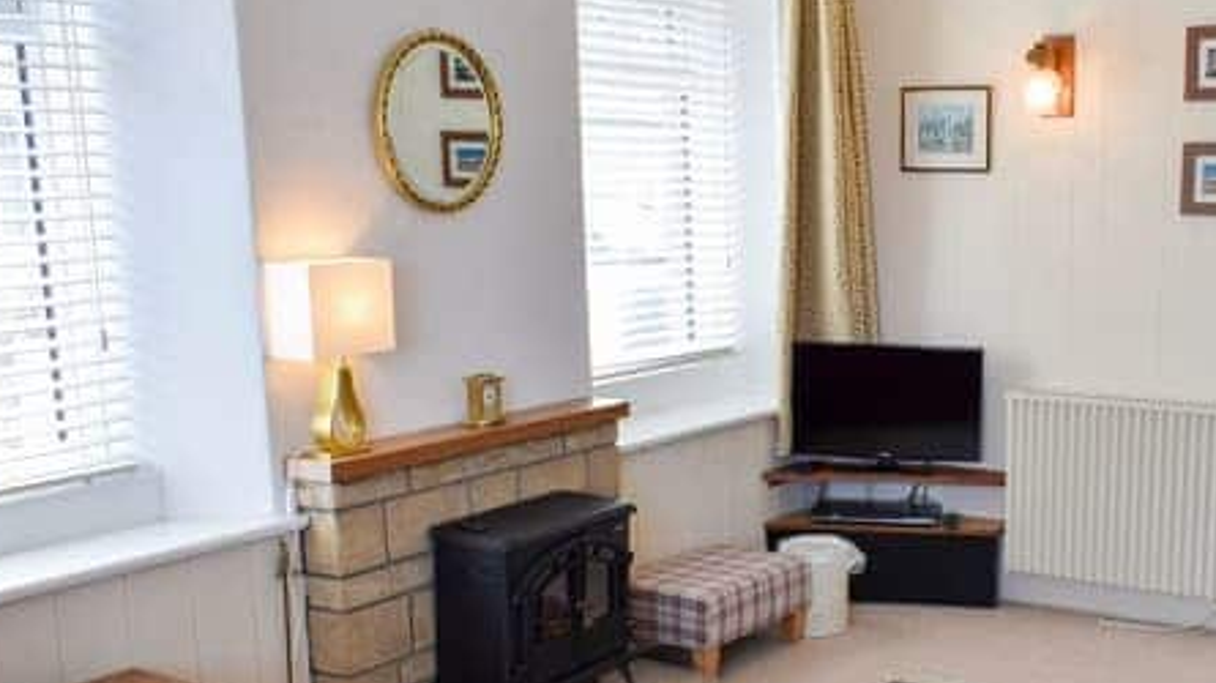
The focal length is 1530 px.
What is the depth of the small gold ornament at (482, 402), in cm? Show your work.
Edges: (484, 372), (484, 426)
True size ~ 14.4 cm
Apparent size = 426 - 372 = 54 px
Distance from the camera = focal length * true size / apparent size = 1530 * 14.4 / 54 = 408.0 cm
